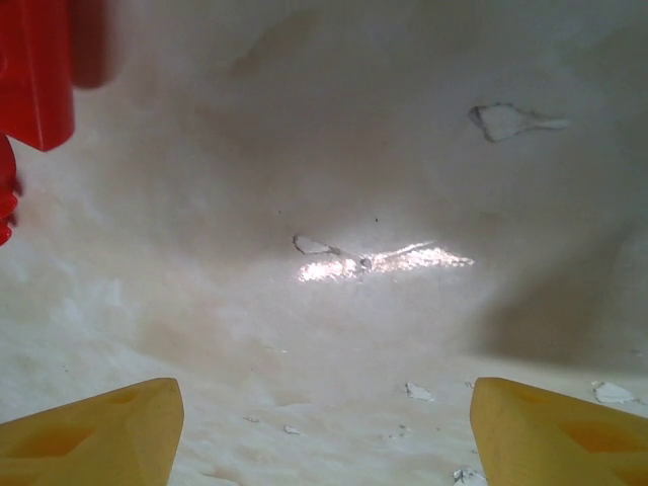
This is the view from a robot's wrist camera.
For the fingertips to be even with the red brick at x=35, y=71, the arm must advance 1.4 centimetres.
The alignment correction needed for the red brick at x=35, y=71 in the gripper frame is 5.5 centimetres to the left and 7.0 centimetres up.
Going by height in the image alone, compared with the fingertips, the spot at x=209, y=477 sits lower.
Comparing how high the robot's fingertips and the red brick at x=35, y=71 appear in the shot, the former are lower.
